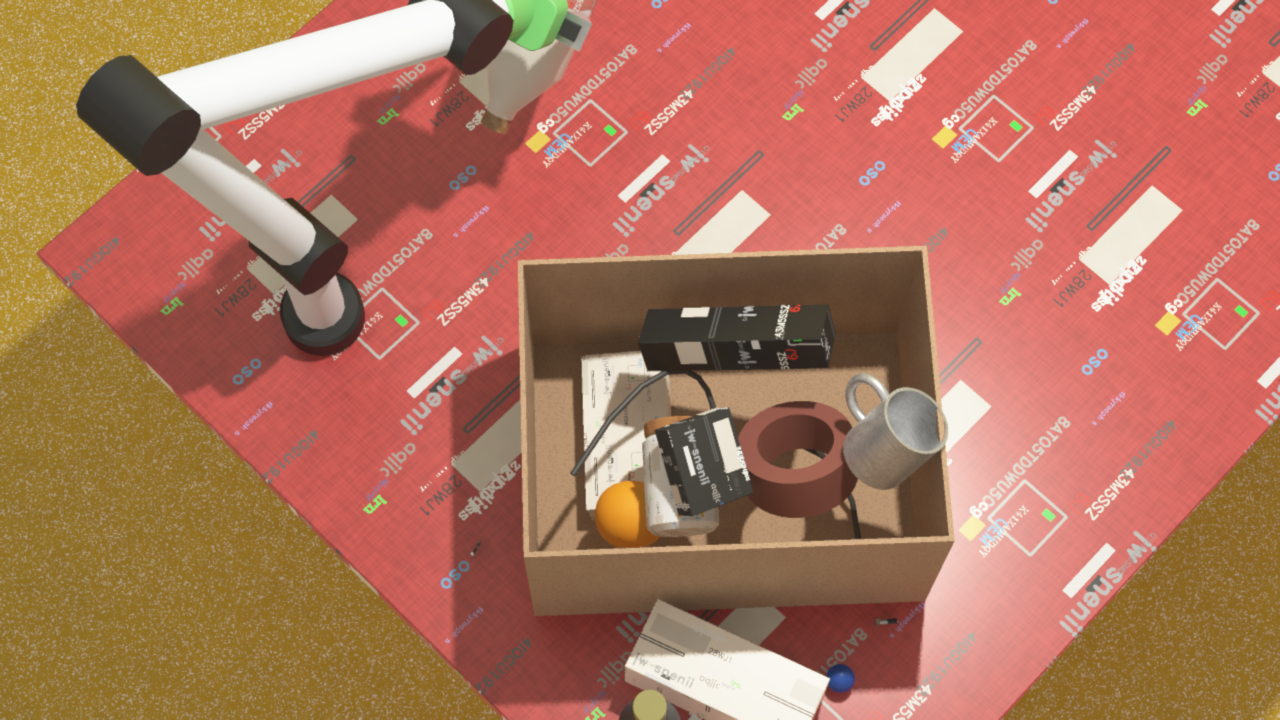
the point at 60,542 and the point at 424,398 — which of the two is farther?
the point at 60,542

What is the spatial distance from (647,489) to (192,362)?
0.539 m

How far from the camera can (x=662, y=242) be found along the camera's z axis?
92.16 inches

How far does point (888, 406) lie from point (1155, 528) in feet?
1.198

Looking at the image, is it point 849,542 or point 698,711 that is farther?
point 698,711

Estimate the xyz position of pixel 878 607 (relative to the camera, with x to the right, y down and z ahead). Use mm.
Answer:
(244, 253, 2194)

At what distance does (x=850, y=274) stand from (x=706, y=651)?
15.79 inches

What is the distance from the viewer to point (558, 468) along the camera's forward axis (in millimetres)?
2245

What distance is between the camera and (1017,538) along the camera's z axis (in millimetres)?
2220

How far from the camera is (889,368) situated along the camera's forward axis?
7.496ft

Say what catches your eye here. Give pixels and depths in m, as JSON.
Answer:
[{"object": "box", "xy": [703, 461], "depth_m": 2.044}, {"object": "mug", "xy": [891, 434], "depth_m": 1.997}]

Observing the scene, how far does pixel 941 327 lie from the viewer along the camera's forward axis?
2.305m

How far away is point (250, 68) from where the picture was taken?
176.0 centimetres

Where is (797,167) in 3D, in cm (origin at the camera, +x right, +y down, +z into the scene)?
(17.4, -21.3, 237.3)

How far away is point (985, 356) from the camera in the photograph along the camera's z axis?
7.523 ft

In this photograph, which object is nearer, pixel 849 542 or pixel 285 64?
pixel 285 64

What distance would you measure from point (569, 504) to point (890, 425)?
15.51 inches

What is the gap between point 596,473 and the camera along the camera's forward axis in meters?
2.202
